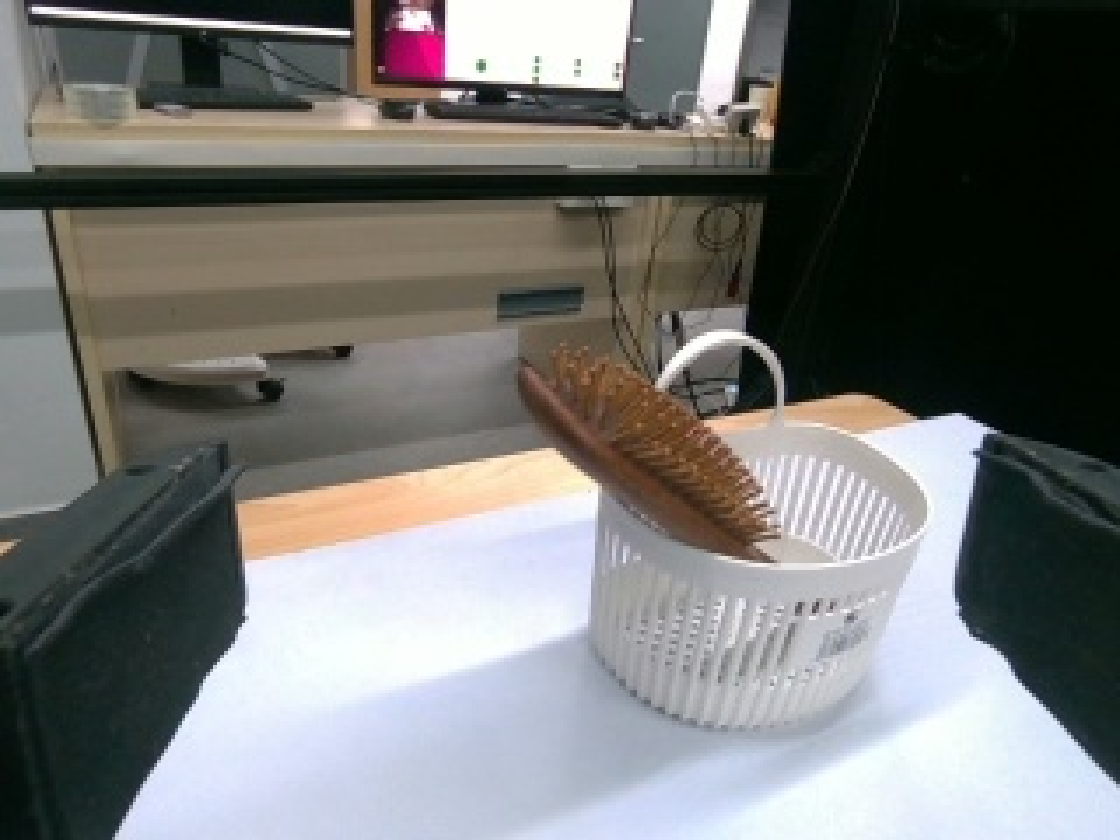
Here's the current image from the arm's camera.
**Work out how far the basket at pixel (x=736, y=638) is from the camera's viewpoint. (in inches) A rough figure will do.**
about 13 inches

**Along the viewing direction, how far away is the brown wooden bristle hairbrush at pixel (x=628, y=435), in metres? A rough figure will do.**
about 0.28 metres

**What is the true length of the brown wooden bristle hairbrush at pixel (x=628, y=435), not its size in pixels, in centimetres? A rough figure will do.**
about 11 centimetres

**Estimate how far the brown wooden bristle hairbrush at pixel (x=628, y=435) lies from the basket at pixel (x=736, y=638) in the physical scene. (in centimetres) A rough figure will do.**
about 11 centimetres

